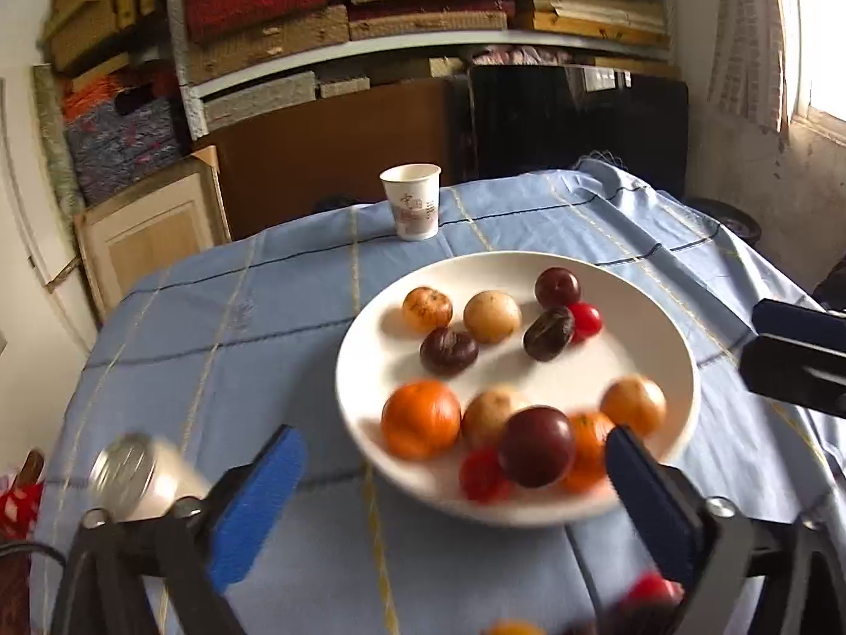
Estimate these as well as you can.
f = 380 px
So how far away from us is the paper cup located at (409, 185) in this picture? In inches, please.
Approximately 16.1 inches.
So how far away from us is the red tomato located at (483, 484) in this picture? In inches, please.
Approximately 7.0 inches.
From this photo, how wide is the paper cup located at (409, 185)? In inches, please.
Approximately 2.4 inches.
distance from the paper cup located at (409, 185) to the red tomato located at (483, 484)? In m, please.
Approximately 0.340 meters.
